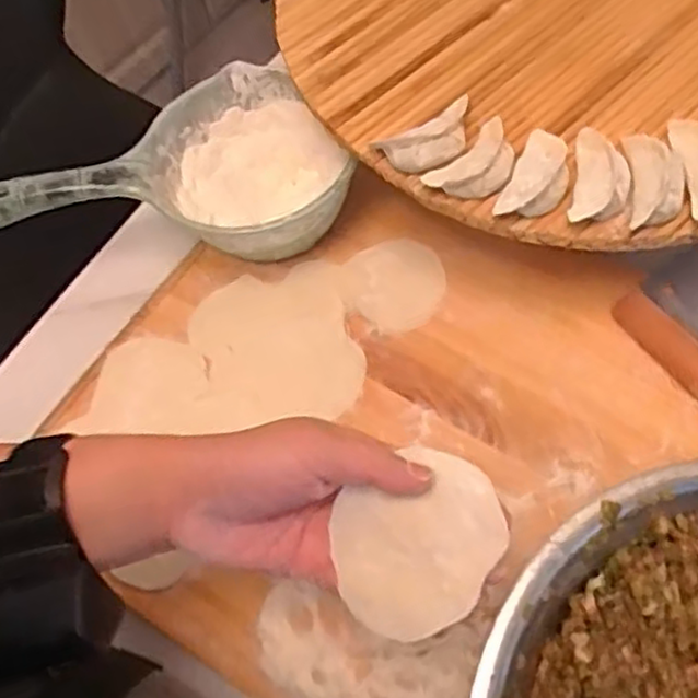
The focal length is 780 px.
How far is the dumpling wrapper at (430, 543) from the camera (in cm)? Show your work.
Opposite edges: (413, 445), (413, 643)
Physical span ~ 9.1 cm
Span in pixels = 643 - 445 = 198 px
Distance from the camera = focal length * physical span / span in pixels = 780 * 9.1 / 198 = 35.8 cm
